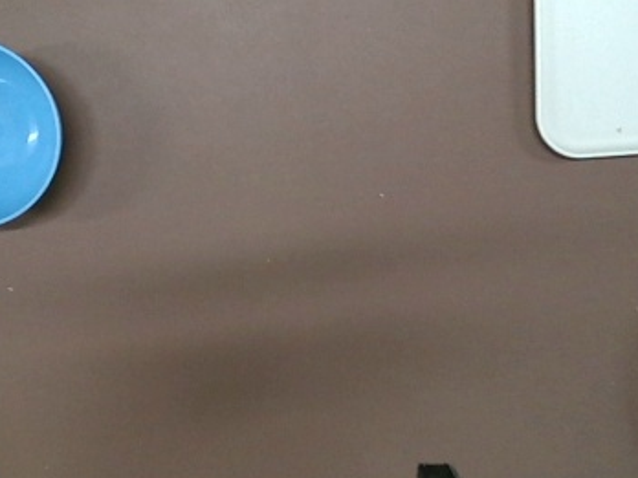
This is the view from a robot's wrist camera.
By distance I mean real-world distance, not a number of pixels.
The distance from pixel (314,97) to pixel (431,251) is 15.1 cm.
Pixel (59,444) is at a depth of 57.1 cm.
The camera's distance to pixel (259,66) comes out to 53.4 cm.
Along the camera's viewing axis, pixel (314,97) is 54.1 cm out.
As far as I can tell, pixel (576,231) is 57.4 cm from the camera.
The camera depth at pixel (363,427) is 58.7 cm.
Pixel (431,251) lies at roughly 56.7 cm from the camera.
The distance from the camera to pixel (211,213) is 54.9 cm.
